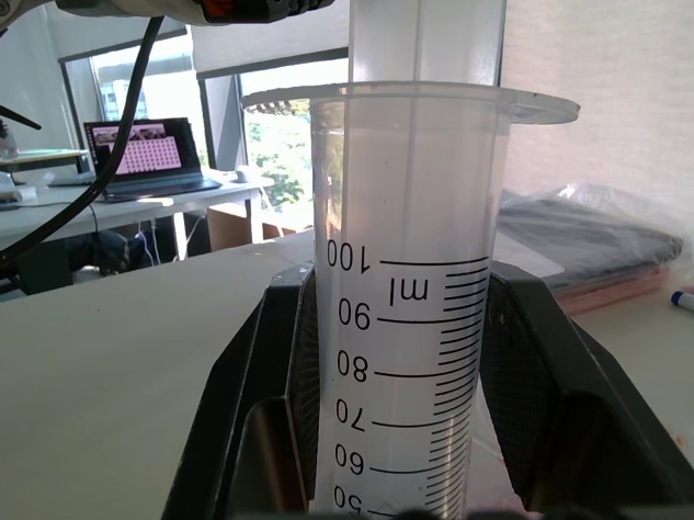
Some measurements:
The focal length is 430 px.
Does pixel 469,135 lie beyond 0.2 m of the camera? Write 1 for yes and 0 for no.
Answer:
0
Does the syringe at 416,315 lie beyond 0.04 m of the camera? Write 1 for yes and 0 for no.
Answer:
1
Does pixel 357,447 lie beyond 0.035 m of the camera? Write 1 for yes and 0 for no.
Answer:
1
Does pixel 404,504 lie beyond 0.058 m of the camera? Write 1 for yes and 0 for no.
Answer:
1
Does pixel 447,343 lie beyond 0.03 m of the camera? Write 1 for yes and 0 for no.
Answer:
1
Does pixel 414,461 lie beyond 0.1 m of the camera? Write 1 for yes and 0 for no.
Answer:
0
